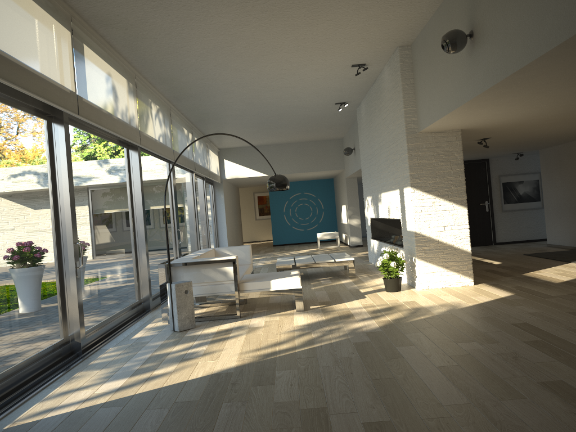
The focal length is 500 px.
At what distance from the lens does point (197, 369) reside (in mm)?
3613

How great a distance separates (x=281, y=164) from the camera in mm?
13934

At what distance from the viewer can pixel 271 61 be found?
21.0 feet

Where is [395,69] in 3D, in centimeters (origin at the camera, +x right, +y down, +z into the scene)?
(139, -181, 645)

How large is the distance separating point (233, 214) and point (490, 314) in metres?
12.1

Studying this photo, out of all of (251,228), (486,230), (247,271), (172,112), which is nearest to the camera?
(247,271)

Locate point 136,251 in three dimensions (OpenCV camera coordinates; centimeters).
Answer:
(-189, 53, 624)

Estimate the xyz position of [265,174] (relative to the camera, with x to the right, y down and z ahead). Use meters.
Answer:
(-0.62, -0.98, 13.93)

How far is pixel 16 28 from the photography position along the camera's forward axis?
137 inches

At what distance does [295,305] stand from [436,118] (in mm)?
2627

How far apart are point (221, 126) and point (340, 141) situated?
4.39 m

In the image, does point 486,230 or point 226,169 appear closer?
point 486,230

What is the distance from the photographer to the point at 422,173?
6220mm

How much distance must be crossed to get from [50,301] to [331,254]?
211 inches

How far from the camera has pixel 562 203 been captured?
9.39 metres

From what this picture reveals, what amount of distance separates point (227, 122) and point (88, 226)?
18.9 ft

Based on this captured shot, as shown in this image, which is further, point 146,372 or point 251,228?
point 251,228

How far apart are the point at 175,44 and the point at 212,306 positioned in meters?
3.13

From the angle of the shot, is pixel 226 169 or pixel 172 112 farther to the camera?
pixel 226 169

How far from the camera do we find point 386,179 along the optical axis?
7625 mm

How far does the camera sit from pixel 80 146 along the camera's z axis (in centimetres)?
481

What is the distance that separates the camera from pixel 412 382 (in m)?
2.99

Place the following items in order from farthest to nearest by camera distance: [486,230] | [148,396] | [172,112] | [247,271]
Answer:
[486,230]
[172,112]
[247,271]
[148,396]
